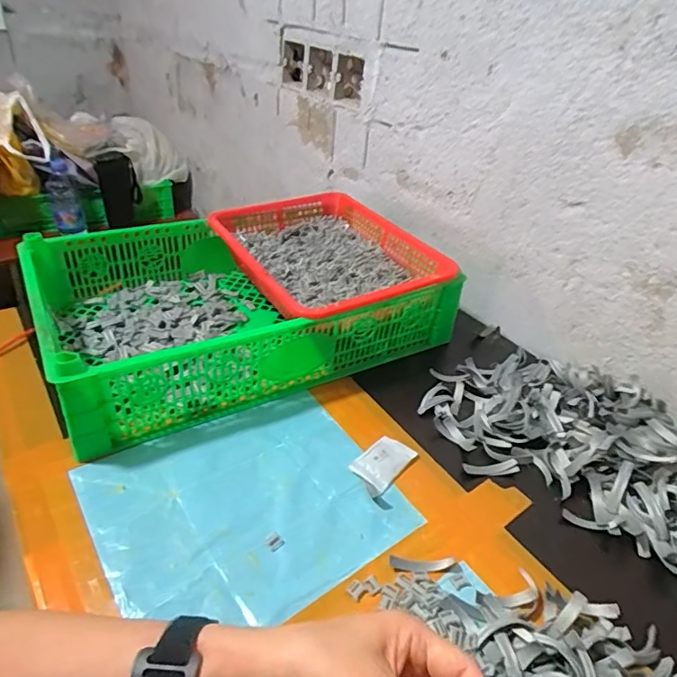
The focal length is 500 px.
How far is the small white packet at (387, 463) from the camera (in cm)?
49.1
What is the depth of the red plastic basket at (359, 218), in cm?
68.3
